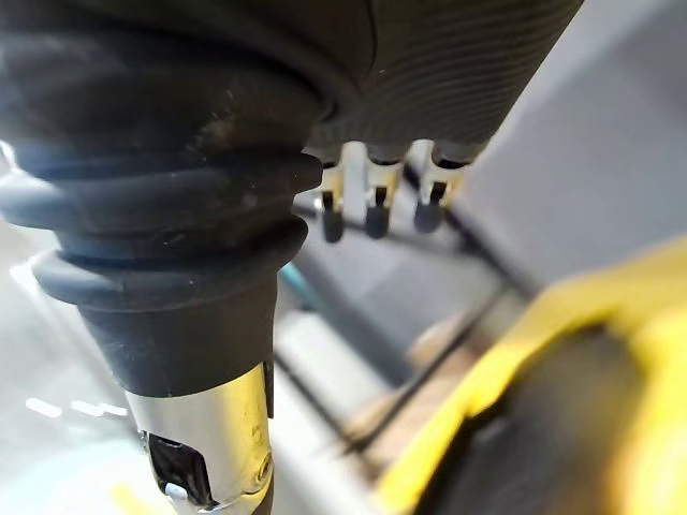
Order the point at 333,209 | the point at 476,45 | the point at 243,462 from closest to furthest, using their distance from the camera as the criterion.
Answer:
the point at 476,45, the point at 243,462, the point at 333,209

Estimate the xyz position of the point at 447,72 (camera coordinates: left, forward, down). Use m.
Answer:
(-0.023, 0.067, -0.041)

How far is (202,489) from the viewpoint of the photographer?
0.08 m

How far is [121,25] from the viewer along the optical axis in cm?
4.1

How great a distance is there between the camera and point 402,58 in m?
0.06

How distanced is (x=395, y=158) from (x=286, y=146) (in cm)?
7.3

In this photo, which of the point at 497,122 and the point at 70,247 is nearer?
the point at 70,247

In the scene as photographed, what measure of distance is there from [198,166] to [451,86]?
5.7 cm

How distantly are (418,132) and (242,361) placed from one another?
7.5cm

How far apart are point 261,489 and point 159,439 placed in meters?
0.04

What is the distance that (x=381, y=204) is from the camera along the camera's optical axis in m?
0.16

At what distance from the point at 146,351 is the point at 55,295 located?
0.02 metres

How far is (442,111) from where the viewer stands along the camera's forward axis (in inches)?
3.14

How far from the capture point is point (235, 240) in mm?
63

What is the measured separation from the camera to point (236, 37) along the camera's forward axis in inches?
1.80

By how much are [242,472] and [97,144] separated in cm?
8.4

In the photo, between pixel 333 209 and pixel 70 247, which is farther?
pixel 333 209

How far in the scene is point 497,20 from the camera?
59mm

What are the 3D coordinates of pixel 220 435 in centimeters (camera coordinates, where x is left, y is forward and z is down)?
(2.9, 8.1, 4.1)

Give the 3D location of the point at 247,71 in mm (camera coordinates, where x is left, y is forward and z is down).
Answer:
(13, 49, -30)

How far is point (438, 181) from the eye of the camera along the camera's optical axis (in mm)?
135

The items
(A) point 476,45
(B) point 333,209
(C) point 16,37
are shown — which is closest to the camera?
(C) point 16,37

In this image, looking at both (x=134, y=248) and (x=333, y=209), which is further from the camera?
(x=333, y=209)
